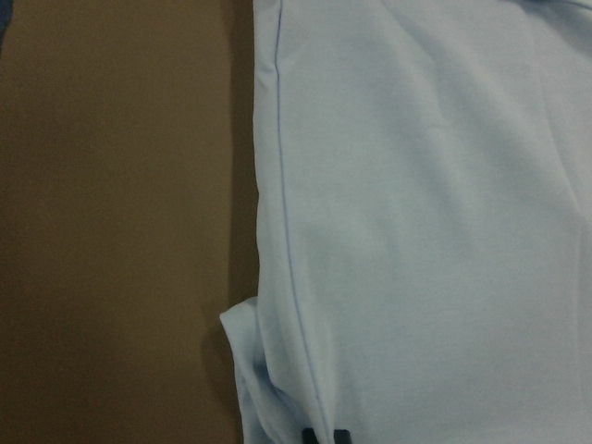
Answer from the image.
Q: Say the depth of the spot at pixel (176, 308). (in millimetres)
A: About 168 mm from the camera.
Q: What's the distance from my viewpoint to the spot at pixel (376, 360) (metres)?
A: The camera is 0.175 m from the spot at pixel (376, 360).
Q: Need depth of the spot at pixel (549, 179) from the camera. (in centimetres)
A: I'd estimate 21.1 cm.
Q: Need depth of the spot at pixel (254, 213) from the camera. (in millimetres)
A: Estimated at 183 mm.
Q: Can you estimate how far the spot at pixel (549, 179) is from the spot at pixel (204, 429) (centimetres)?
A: Straight line: 19.3 cm.
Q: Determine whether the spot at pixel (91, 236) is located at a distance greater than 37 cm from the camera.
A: No
